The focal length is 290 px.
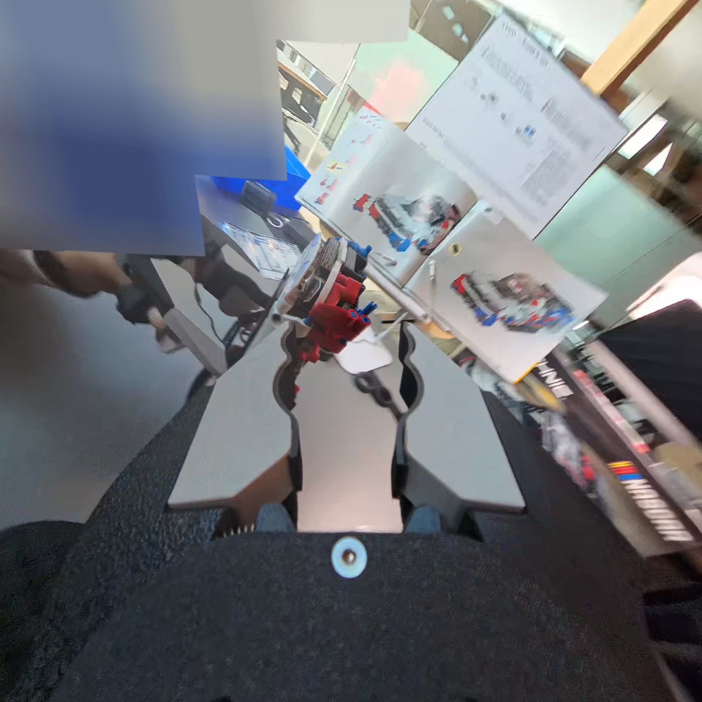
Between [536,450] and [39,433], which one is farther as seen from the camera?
[39,433]

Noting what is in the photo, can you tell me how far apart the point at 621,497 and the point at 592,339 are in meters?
0.217

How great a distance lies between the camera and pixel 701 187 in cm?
350.3

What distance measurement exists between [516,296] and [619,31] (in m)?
4.108

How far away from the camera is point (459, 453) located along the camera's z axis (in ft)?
0.236

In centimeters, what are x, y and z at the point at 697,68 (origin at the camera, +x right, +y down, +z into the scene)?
(286.7, -233.8, 243.8)

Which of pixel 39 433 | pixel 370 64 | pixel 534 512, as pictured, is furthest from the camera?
pixel 370 64

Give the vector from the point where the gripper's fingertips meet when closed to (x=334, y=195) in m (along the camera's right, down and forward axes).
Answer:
(-0.028, -0.252, 0.352)

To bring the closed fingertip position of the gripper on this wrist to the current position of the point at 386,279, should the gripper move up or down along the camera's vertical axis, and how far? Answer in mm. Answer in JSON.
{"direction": "up", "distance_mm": 111}

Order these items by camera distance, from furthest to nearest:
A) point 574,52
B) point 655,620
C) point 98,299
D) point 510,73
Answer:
point 574,52, point 655,620, point 510,73, point 98,299

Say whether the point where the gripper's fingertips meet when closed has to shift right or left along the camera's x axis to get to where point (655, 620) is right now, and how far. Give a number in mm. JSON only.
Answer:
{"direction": "right", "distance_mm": 710}

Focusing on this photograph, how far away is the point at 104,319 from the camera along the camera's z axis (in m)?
0.363

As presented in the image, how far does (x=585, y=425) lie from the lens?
431 mm

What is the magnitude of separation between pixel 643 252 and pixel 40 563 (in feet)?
13.749

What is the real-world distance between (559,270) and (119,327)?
0.649 meters

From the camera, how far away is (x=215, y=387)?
0.302 feet

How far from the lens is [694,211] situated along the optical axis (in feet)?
11.552

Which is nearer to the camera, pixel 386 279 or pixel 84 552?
pixel 84 552

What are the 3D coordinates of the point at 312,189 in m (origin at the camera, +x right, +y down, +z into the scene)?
(-0.067, -0.285, 0.519)

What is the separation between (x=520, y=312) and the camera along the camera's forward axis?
0.505 metres

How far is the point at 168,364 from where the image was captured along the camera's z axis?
1.225 feet

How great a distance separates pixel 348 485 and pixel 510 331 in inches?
14.60

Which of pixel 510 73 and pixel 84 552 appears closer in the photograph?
pixel 84 552

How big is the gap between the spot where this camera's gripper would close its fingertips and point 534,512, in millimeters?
110

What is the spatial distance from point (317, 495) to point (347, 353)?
286 millimetres

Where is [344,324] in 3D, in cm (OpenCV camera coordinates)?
(-0.4, -1.5, 16.9)

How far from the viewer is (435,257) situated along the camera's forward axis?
50.1 centimetres
